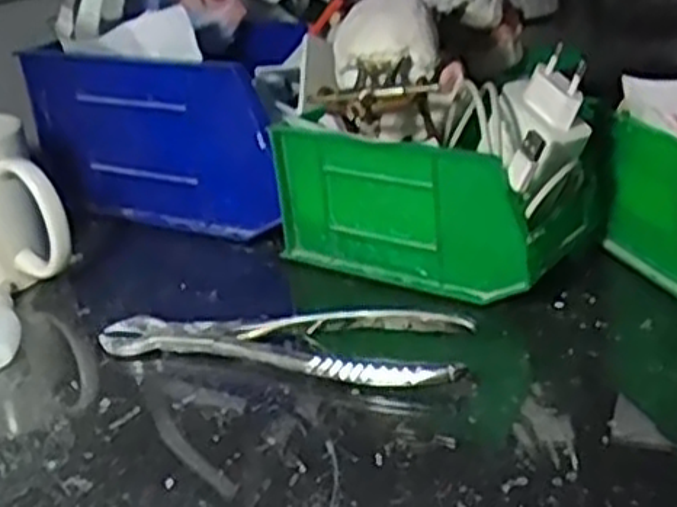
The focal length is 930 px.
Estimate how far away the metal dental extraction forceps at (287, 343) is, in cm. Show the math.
Edge pixels: (101, 331), (473, 331)
Physical size ≈ 18.9 cm
Apparent size = 473 − 101 = 372 px
Distance from the camera = focal length × physical size / apparent size = 930 × 18.9 / 372 = 47.2 cm
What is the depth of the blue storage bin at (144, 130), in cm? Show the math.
Edge pixels: (16, 53), (293, 51)
Physical size ≈ 19.8 cm
Apparent size = √((293 − 16)² + (53 − 51)²) = 277 px
Distance from the camera = focal length × physical size / apparent size = 930 × 19.8 / 277 = 66.5 cm
